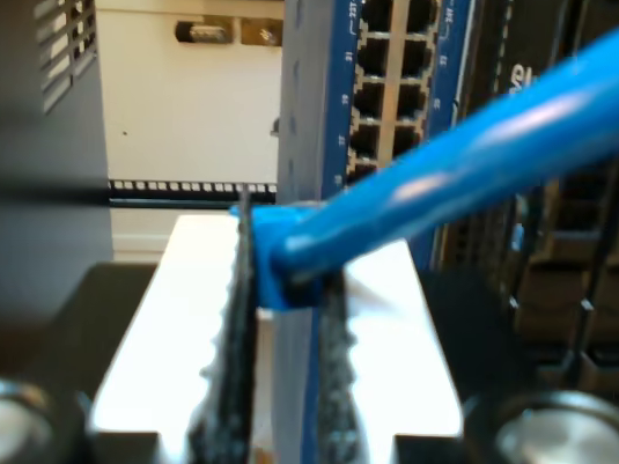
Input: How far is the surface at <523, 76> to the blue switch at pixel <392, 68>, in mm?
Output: Around 41 mm.
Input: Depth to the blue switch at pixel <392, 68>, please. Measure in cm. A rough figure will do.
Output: I'd say 23 cm.
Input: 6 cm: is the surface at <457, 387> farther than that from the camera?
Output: yes
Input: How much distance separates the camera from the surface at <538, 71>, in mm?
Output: The depth is 224 mm.
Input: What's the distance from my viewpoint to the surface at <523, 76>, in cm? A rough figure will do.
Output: About 23 cm.
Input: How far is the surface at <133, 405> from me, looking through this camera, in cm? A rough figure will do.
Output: 7 cm, roughly.
